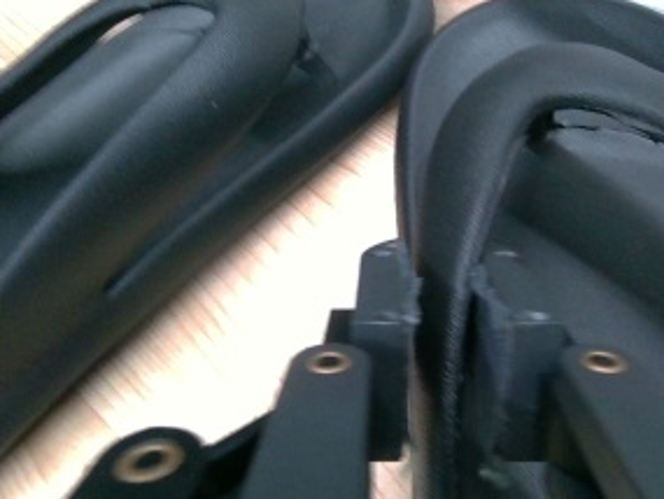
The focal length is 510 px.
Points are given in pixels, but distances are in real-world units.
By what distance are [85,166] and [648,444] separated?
0.447 ft

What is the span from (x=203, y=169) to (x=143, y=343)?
6.4cm

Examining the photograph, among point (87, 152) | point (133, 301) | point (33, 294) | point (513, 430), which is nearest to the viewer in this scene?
point (513, 430)

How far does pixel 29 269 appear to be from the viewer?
0.14 metres

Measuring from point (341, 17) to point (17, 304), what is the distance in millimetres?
144

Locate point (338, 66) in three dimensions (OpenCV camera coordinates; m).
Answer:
(0.003, -0.065, 0.182)

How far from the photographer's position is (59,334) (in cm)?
15.2

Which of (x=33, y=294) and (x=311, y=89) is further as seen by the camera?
(x=311, y=89)

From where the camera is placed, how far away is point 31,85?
0.18m

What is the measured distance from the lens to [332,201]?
0.592ft

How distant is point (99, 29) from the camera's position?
0.557ft

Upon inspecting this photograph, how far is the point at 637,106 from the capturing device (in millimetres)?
112

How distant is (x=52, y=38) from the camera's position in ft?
0.55

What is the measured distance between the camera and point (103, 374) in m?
0.17

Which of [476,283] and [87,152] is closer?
[476,283]

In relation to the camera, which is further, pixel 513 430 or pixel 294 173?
pixel 294 173

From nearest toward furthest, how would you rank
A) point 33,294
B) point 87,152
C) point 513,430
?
point 513,430, point 33,294, point 87,152

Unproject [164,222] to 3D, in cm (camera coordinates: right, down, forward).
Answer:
(-4.9, -0.8, 15.7)

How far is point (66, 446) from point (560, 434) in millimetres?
155

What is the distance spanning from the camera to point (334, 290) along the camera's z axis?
0.17 metres

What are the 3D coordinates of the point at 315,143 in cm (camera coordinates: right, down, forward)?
(-0.5, -3.6, 17.3)

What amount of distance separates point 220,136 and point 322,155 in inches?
1.58

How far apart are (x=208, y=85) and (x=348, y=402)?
0.351 ft
